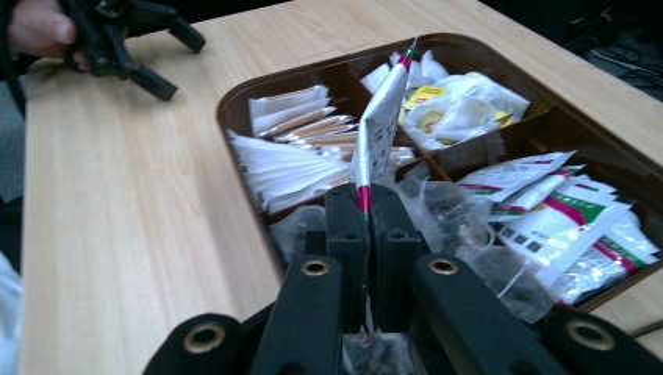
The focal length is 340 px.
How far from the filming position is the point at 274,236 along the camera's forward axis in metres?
0.197

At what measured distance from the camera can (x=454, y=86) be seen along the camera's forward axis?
292 mm

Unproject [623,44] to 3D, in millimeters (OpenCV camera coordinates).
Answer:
(1376, -673, 1592)

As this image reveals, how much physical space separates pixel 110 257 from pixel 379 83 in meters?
0.259

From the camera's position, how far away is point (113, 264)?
0.245 metres

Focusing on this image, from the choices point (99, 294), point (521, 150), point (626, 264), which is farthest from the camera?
point (521, 150)

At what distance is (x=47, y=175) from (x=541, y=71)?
525mm

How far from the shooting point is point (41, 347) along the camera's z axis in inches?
8.31

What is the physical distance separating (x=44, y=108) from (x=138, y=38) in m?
0.150

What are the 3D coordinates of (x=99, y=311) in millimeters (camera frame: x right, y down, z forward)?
(-154, 83, 224)

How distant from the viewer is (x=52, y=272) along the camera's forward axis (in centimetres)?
24.1

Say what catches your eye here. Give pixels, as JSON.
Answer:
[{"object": "thin sachet", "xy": [380, 130]}]

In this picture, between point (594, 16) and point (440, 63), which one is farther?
point (594, 16)

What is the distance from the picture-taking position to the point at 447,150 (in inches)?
9.73

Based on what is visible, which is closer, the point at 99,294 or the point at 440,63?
the point at 99,294

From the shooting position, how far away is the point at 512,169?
25.0cm

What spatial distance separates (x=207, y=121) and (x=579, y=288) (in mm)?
329

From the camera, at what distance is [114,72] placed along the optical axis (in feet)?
1.058
